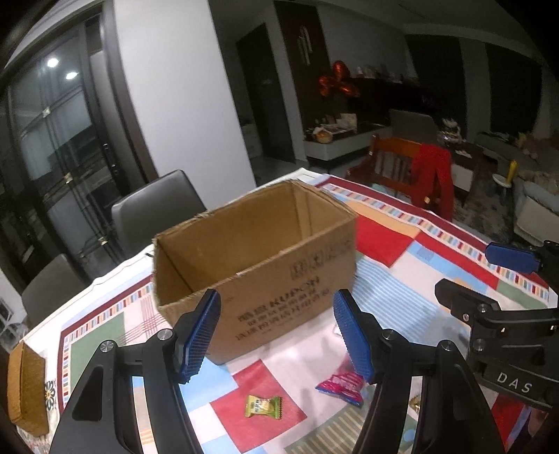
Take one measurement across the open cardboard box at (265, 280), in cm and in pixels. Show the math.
Actual size ≈ 19.9 cm
Edge pixels: (229, 203), (289, 331)
Size in the image = √((289 − 229)² + (331 − 203)²) = 141 px
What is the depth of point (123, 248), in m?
0.71
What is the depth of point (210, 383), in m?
0.23
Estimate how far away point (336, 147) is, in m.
2.19
